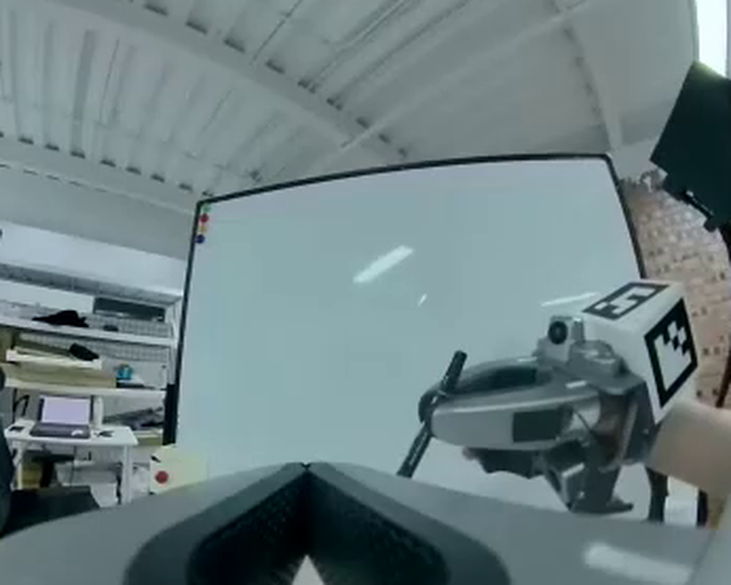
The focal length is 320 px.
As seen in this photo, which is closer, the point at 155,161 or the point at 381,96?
the point at 381,96

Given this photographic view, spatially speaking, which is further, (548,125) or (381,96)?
(548,125)

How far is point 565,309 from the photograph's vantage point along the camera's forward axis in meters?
0.650

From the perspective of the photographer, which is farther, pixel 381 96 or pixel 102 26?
pixel 381 96

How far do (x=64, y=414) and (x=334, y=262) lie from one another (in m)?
1.982

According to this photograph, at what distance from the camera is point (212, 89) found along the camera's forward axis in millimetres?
1575

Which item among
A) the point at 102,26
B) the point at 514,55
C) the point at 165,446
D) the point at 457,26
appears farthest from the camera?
the point at 514,55

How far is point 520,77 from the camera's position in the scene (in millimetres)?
1706

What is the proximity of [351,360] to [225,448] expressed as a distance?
380 mm

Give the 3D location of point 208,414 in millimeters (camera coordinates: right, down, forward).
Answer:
(-381, 310, 696)

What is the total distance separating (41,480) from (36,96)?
2.367 meters

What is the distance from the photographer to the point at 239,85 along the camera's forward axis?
1.431 meters

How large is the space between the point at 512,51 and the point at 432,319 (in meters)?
1.771

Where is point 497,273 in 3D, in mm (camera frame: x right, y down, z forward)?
(285, -41, 690)

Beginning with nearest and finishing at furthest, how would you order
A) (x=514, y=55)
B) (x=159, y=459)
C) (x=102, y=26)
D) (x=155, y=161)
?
(x=159, y=459) → (x=102, y=26) → (x=514, y=55) → (x=155, y=161)

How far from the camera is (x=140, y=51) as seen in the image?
120.6 centimetres

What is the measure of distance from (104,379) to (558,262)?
2.459 m

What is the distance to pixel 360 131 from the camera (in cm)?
202.6

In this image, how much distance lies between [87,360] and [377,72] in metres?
2.619

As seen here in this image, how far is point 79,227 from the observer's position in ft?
7.105

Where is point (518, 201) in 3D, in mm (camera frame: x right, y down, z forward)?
(357, -206, 721)

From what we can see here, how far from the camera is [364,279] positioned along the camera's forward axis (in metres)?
0.730

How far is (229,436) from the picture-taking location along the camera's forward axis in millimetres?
677
